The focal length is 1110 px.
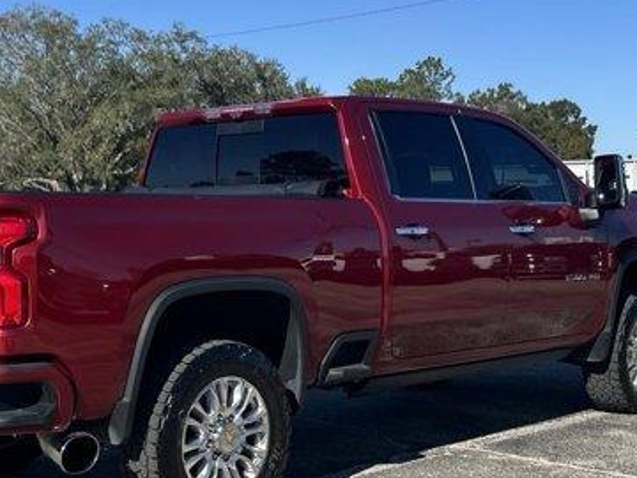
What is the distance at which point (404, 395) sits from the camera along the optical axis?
327 inches

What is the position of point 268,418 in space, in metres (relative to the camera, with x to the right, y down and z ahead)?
(-0.23, 0.80, 4.95)

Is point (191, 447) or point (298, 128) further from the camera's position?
point (298, 128)

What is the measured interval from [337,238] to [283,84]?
168 feet

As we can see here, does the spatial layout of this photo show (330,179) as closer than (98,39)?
Yes

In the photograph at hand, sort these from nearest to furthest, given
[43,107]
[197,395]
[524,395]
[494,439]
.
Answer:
[197,395] → [494,439] → [524,395] → [43,107]

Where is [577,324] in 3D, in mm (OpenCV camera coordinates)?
(1598, 533, 6994)

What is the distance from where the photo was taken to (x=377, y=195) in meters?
5.56

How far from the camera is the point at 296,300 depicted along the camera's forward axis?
5.03 m

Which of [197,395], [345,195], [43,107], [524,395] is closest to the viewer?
[197,395]

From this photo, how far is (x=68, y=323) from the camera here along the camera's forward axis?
415cm

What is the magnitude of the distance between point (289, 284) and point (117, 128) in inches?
1758

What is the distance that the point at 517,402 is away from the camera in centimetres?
810

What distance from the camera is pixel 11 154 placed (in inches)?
1942

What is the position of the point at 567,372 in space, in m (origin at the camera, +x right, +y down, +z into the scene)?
(2.10, 1.13, 9.54)

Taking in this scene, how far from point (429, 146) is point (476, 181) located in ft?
1.32

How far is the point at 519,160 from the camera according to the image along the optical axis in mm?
6718

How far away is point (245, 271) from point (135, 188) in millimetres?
1633

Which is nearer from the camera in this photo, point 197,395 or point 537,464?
point 197,395

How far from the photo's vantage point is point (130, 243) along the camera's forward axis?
14.2 ft

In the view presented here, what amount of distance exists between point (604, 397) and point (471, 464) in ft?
5.93

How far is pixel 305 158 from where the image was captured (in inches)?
231

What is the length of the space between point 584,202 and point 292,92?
5059cm
